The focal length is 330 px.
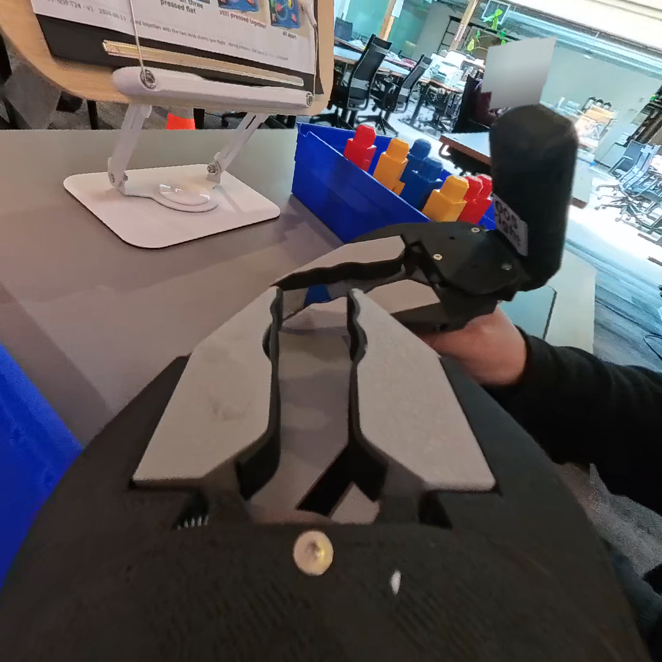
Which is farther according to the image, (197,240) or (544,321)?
(544,321)

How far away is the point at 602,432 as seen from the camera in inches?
11.35

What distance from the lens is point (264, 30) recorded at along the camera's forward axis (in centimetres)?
31.5

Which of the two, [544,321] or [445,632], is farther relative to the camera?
[544,321]

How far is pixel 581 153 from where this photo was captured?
4539mm

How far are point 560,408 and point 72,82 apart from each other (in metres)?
0.436

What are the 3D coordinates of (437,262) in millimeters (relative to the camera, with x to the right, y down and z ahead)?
(70, -45, 222)

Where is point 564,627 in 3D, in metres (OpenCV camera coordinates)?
(0.030, 0.038, 0.046)

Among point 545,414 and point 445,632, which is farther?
point 545,414

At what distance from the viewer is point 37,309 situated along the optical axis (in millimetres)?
244

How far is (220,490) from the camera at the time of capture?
0.064 m

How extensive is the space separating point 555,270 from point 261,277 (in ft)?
0.865

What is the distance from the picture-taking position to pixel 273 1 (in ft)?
1.035

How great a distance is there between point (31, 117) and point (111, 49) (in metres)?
2.244

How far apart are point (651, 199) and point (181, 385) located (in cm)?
708.9

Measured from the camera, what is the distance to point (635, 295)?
3.108 meters

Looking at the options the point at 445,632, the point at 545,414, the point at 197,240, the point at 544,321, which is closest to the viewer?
the point at 445,632

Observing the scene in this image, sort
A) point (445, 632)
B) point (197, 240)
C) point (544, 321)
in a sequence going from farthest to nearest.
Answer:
1. point (544, 321)
2. point (197, 240)
3. point (445, 632)

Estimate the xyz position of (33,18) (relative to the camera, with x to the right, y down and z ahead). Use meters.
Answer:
(-0.184, -0.194, 0.191)

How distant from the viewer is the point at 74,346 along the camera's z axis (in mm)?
234

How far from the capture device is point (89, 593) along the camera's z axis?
0.148 feet

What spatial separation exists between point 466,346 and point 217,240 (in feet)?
0.965

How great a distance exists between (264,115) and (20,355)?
34.8 cm
